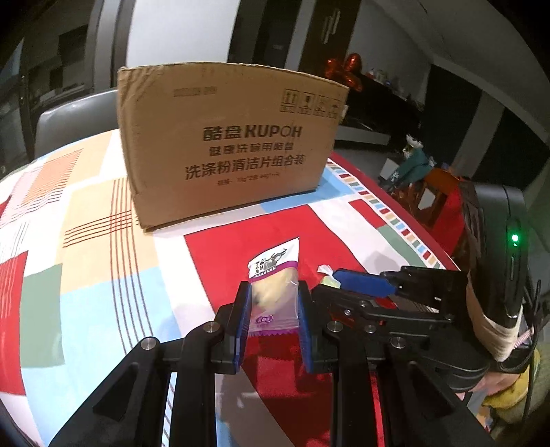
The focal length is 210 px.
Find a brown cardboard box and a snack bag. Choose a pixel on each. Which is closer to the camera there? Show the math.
Brown cardboard box: at (212, 137), depth ~ 15.6 cm
Snack bag: at (274, 270), depth ~ 11.8 cm
Depths: 11.8 < 15.6
Closer: snack bag
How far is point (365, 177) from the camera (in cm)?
36.5
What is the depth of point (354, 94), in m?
2.207
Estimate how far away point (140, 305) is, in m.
0.135
